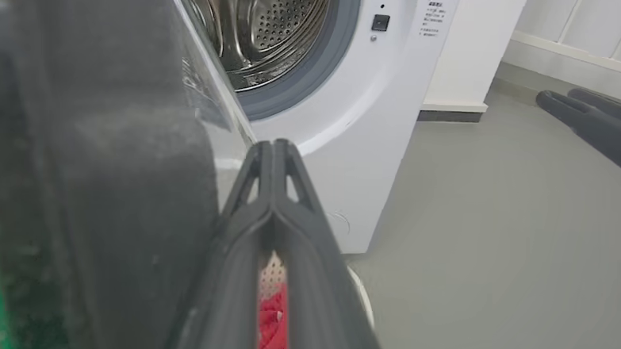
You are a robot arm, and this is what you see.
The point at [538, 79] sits 175 cm from the camera.
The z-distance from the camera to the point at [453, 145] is 128 cm.
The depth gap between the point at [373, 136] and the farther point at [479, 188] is 49 cm.
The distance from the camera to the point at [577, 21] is 161 cm.
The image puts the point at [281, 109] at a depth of 58 cm.
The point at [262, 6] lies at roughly 84 cm from the camera.
